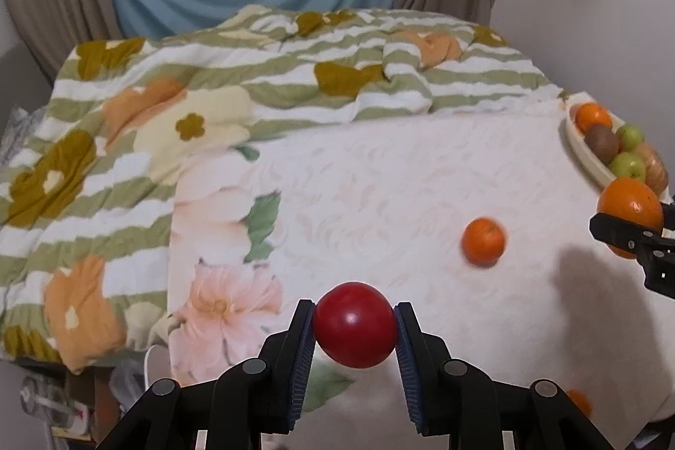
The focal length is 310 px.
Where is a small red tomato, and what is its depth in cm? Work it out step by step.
Position in the image: (355, 324)
Edges: (319, 344), (392, 308)
Span in the image = √((392 - 319)² + (344 - 308)²) = 81 px
True span ≈ 2.9 cm
Distance from the camera = focal length · true span / span in the image = 310 · 2.9 / 81 = 11.1 cm
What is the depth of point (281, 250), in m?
0.234
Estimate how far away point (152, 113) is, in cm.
56.6
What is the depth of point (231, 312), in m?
0.205
